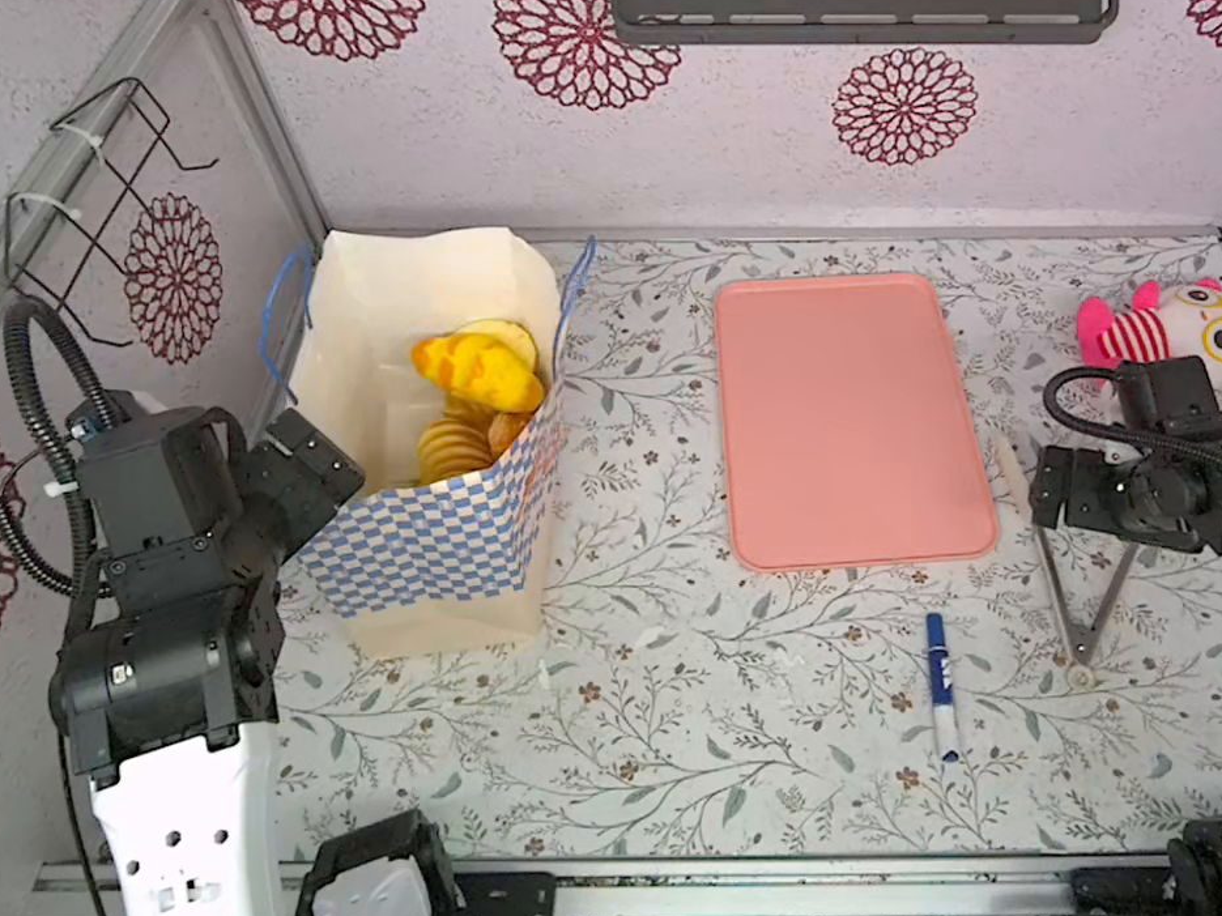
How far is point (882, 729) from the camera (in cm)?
85.7
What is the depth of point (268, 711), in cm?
45.8
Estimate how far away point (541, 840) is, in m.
0.797
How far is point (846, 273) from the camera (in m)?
1.206
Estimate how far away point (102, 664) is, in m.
0.425
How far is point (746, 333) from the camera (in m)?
1.146
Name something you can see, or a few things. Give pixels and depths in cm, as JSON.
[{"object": "black wire rack", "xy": [116, 140], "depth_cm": 82.9}]
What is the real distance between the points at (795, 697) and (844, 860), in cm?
13.6
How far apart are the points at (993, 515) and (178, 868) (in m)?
0.758
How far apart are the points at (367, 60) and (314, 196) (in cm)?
22.4
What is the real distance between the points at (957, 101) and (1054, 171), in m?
0.177
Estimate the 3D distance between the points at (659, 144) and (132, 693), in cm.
85.9
